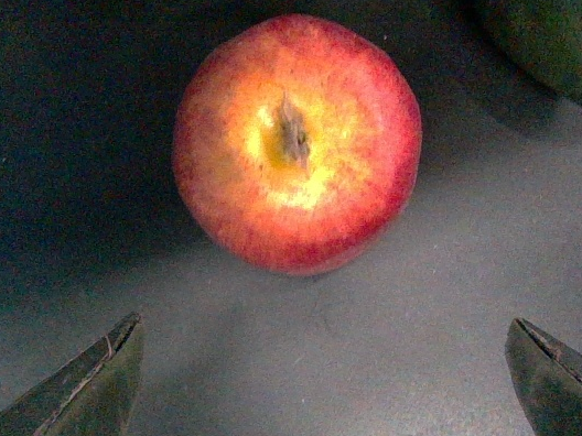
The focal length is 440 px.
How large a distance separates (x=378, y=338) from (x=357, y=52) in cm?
10.4

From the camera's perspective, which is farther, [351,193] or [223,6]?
[223,6]

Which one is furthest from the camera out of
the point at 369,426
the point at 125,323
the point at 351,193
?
the point at 369,426

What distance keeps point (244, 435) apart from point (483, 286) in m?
0.11

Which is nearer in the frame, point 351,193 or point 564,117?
point 351,193

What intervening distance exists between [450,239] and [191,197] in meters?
0.10

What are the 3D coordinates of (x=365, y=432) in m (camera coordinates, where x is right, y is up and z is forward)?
(0.028, -0.081, 0.162)

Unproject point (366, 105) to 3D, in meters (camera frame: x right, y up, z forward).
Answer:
(0.019, 0.028, 0.109)

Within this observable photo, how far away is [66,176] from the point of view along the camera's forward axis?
0.563 feet

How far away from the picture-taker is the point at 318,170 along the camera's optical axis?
0.11 m

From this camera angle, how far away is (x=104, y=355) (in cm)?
8.1

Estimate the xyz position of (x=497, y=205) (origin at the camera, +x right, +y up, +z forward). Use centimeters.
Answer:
(8.2, 0.5, 17.5)

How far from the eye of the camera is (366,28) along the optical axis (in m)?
0.18

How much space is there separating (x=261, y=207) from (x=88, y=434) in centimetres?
6.1

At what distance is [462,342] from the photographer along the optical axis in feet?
0.55

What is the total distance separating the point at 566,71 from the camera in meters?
0.15

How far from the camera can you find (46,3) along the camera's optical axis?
0.585 ft

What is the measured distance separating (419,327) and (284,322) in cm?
5.2

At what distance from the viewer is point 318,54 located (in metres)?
0.11

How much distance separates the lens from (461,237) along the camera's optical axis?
0.17 meters

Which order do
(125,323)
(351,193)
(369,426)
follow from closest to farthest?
1. (125,323)
2. (351,193)
3. (369,426)

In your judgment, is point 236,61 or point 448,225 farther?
point 448,225

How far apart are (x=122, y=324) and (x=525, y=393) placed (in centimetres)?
8.6
